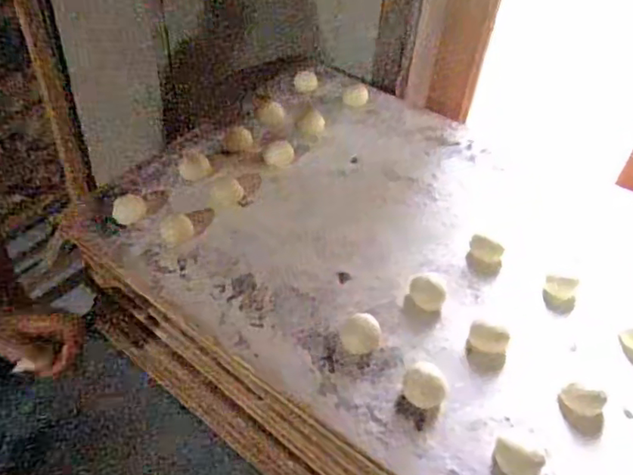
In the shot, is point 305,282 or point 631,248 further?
point 631,248

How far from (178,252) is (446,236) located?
27.0 cm

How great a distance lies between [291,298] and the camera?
0.530 meters

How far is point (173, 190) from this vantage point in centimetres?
62.0

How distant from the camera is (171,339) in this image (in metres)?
0.605

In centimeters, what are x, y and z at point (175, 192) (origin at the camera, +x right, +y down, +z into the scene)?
(-15.0, -4.8, 61.8)

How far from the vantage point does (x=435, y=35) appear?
77.5cm

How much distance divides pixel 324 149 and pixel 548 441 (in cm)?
38.3

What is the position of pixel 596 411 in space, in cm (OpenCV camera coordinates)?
(21.6, 13.5, 47.0)

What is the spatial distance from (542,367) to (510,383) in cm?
3.6

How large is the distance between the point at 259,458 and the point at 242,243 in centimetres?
21.5

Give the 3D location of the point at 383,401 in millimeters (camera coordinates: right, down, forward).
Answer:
(52, 129, 468)

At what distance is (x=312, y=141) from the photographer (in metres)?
0.693

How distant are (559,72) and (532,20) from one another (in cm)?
7.3

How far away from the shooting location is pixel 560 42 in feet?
2.477

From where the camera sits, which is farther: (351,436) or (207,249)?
(207,249)

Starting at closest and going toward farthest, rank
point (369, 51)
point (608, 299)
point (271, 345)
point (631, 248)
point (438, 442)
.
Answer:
point (438, 442) → point (271, 345) → point (608, 299) → point (631, 248) → point (369, 51)

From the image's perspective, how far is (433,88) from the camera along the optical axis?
0.823 metres

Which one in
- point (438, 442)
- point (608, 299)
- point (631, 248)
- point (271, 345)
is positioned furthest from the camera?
point (631, 248)

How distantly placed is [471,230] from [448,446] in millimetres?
244

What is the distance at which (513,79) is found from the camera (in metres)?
0.807

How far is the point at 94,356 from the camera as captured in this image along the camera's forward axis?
0.611 metres
